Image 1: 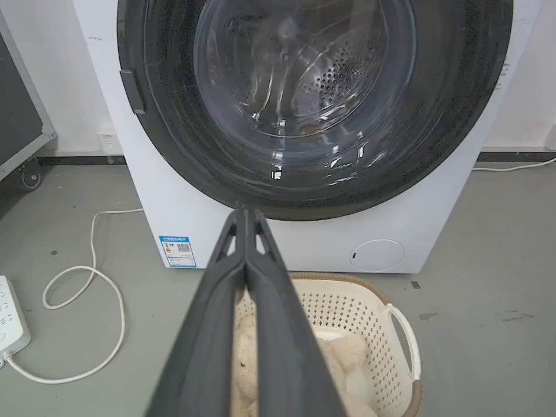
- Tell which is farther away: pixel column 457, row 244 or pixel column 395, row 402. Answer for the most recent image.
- pixel column 457, row 244
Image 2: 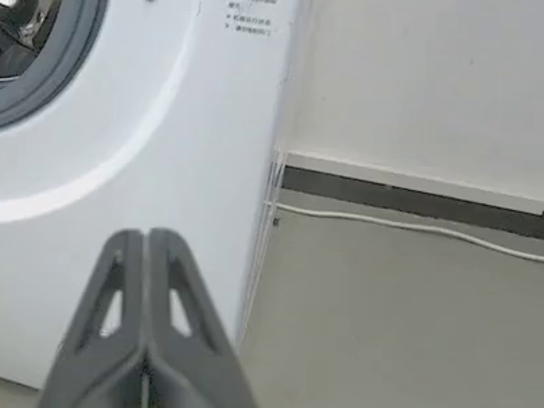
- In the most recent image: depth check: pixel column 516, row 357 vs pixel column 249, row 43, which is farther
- pixel column 516, row 357
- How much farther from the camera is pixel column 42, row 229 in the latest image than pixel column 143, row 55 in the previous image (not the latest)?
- 185 mm
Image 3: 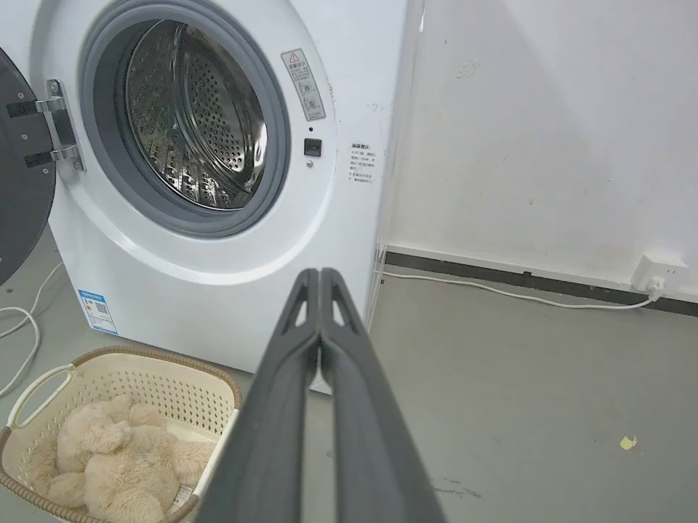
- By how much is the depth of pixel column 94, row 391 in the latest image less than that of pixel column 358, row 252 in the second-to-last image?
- 468 mm
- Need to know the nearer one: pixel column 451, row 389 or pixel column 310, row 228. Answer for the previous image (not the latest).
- pixel column 451, row 389
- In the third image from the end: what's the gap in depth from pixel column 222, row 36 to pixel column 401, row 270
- approximately 289 mm
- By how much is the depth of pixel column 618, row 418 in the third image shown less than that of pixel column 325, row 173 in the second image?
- 370 mm
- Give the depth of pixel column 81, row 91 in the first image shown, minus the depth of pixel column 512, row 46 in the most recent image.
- 160 mm
